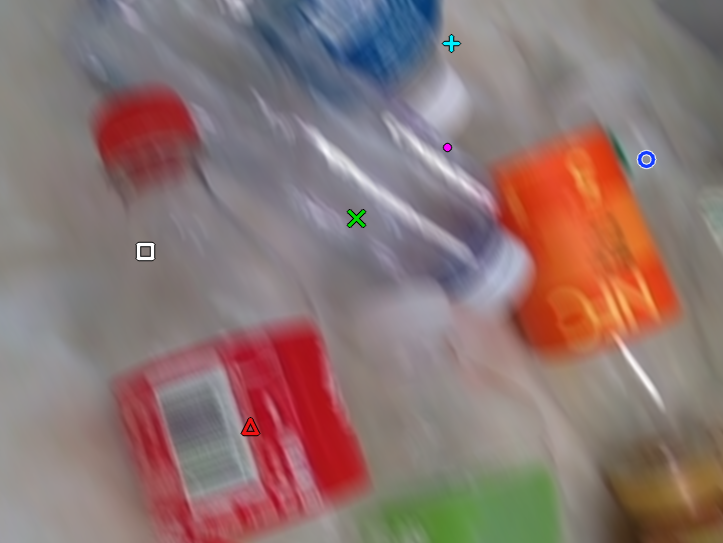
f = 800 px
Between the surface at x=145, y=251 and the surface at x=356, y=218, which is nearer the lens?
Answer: The surface at x=145, y=251.
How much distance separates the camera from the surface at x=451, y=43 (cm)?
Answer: About 39.1 centimeters.
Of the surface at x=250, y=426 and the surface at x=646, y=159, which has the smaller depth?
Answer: The surface at x=250, y=426.
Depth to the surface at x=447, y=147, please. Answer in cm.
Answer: About 28.6 centimeters.
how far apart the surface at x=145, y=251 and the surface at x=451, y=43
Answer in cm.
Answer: About 22.8 centimeters.
